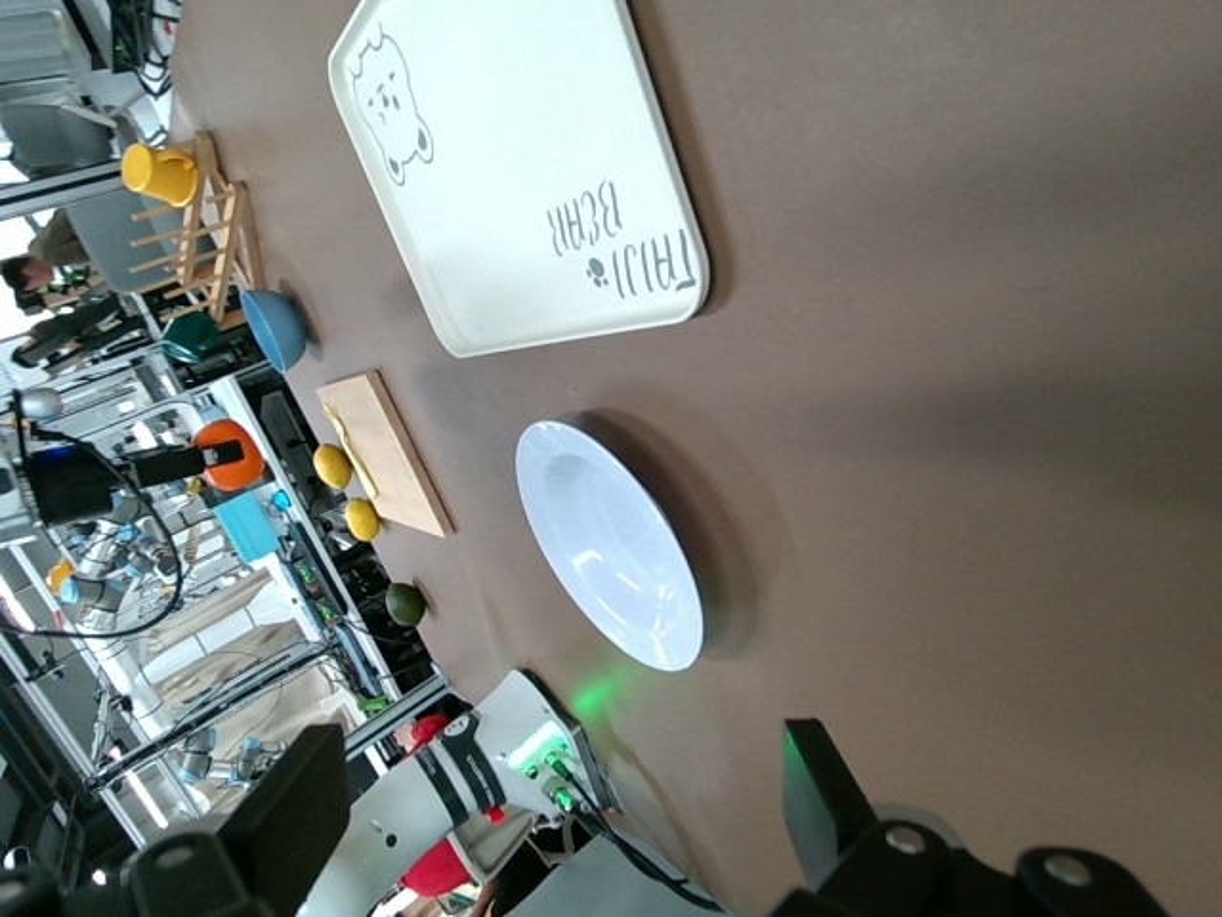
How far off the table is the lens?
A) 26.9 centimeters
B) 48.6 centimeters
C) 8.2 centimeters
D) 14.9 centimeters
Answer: A
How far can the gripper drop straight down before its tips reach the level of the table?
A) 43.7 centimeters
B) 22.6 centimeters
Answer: B
